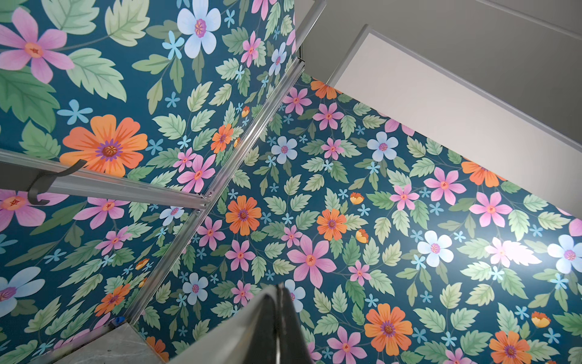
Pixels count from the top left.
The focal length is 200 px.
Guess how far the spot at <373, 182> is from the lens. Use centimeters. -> roughly 60.7 centimeters
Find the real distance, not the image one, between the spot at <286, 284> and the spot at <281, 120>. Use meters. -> roughly 0.487 meters
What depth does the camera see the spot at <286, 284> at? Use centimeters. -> roughly 60.6 centimeters
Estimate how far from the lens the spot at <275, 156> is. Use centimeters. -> roughly 67.1 centimeters
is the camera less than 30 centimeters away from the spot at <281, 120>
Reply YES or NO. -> NO
